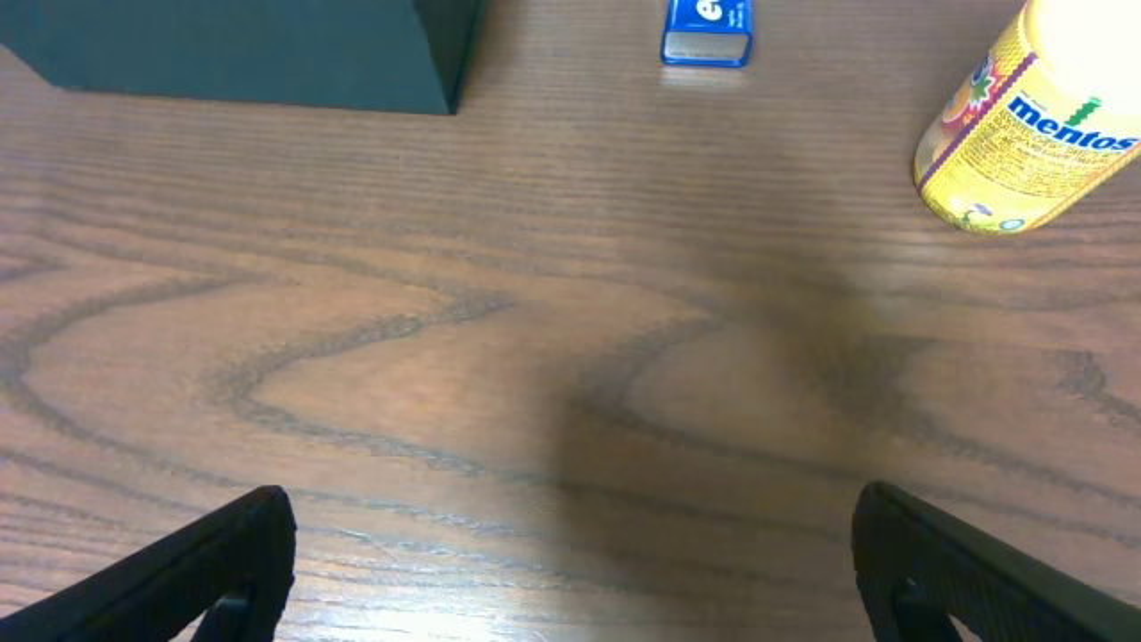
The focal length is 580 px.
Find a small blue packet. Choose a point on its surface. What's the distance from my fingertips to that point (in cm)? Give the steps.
Where the fingertips would meet: at (564, 531), depth: about 9.5 cm
Small blue packet: at (706, 36), depth: about 24.9 cm
Ahead = object depth - fingertip depth = 24.9 - 9.5 = 15.4 cm
Right of the fingertips: about 6.2 cm
Down from the fingertips: about -15.7 cm
Total distance = sqrt(ahead^2 + right^2 + down^2) = sqrt(15.4^2 + 6.2^2 + (-15.7)^2) = 22.8 cm
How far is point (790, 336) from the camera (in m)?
0.21
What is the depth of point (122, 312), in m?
0.23
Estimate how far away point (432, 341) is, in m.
0.22
